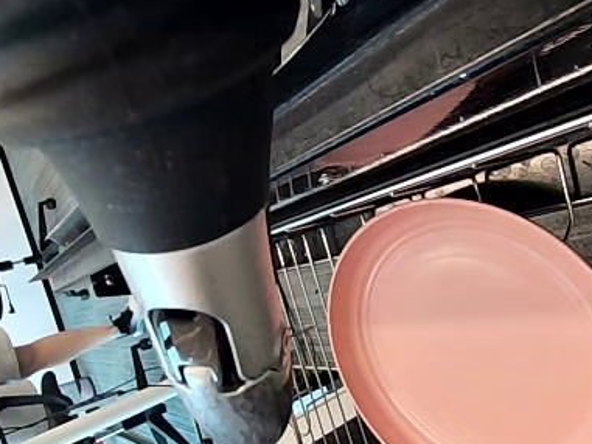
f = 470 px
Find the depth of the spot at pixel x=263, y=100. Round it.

5 cm

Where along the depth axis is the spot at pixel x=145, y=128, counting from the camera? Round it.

5 cm

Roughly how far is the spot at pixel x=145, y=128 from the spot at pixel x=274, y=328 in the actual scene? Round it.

4 cm

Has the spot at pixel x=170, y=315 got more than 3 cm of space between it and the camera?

yes

